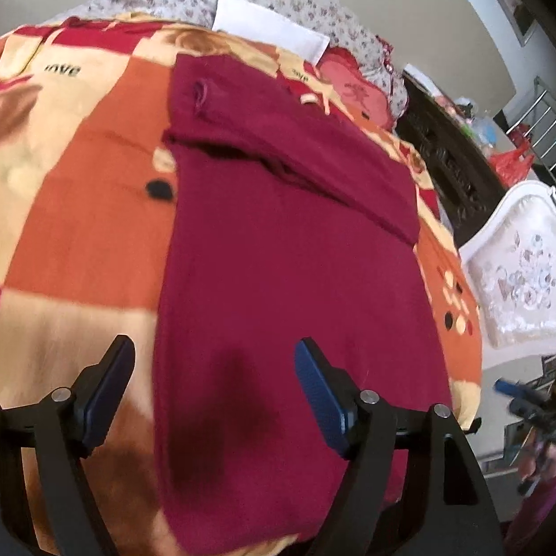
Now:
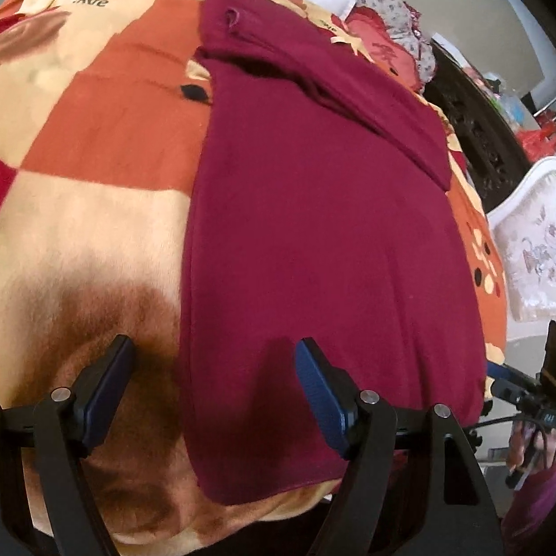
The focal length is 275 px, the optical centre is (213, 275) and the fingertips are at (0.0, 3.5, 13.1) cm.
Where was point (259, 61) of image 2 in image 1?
[224, 146]
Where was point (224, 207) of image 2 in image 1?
[189, 313]
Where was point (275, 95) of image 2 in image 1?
[239, 182]
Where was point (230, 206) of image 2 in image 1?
[195, 311]
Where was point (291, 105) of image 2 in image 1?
[255, 190]
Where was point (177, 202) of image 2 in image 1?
[145, 319]
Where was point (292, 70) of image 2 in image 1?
[258, 151]
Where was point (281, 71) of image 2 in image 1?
[246, 153]
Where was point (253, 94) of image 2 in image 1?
[217, 184]
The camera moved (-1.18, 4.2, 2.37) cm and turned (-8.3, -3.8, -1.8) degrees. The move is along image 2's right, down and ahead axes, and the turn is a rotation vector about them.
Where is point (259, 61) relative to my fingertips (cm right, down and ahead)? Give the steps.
Match in image 1: (224, 146)
Lens distortion: too large to triangulate
Depth by eye ≈ 19.6 cm
Right of the camera ≈ 4.3 cm
Down from the camera ≈ -19.8 cm
Offset = (right, down, depth) - fingertips = (4.3, -19.8, 19.6) - (0.0, 3.5, 13.1) = (4.3, -23.3, 6.5) cm
Between the fingers? no
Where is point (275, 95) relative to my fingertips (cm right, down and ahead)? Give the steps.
Match in image 1: (239, 182)
Lens distortion: too large to triangulate
Depth by eye ≈ 19.9 cm
Right of the camera ≈ 5.4 cm
Down from the camera ≈ -15.6 cm
Offset = (right, down, depth) - fingertips = (5.4, -15.6, 19.9) - (0.0, 3.5, 13.1) = (5.4, -19.1, 6.8) cm
Between the fingers? no
